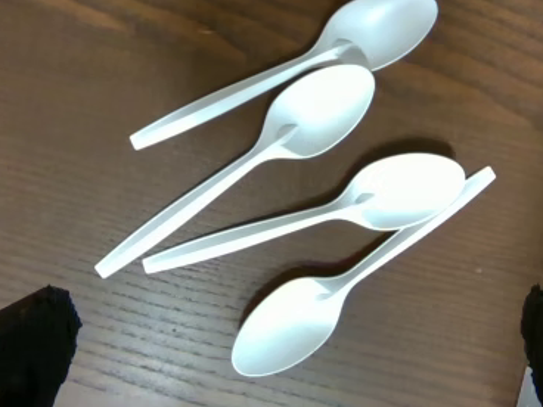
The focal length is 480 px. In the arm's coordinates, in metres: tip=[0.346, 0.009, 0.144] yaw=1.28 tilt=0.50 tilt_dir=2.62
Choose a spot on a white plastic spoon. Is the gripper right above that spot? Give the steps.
White plastic spoon: at (384, 21)
Going straight down, the gripper lands at: (253, 218)
Offset right in the picture ≈ 0.065 m
Offset up in the picture ≈ 0.102 m
Picture right, in the arm's axes = (cos(yaw), sin(yaw)) = (cos(1.28), sin(1.28)) = (0.287, 0.958)
Picture up, in the arm's axes = (-sin(yaw), cos(yaw)) = (-0.958, 0.287)
Move = offset right · picture right + offset up · picture up = 0.065 · (0.287, 0.958) + 0.102 · (-0.958, 0.287) = (-0.079, 0.092) m
Target = tip + move = (0.346, 0.009) + (-0.079, 0.092) = (0.267, 0.101) m
Distance to move = √((-0.079)² + 0.092²) = 0.121 m
Lined up (within 0.02 m)? 0.121 ≥ 0.02, so no
